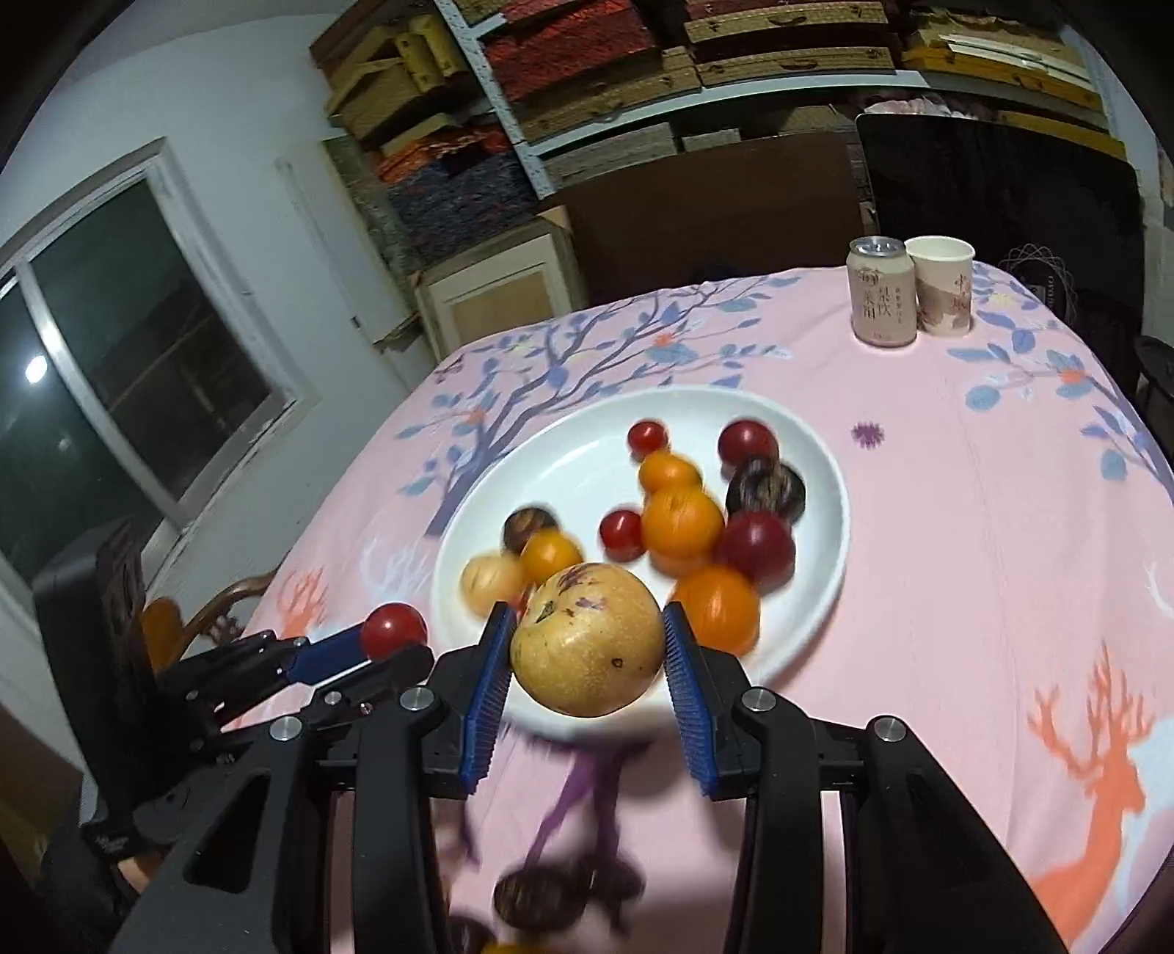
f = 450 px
which one closer to camera, the chair or the drink can? Format: JSON Answer: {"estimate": "drink can"}
Width of the yellow speckled fruit greater than 2 cm? Format: JSON Answer: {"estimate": true}
Between the paper cup and the yellow speckled fruit, which is at greater depth? Format: JSON Answer: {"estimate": "paper cup"}
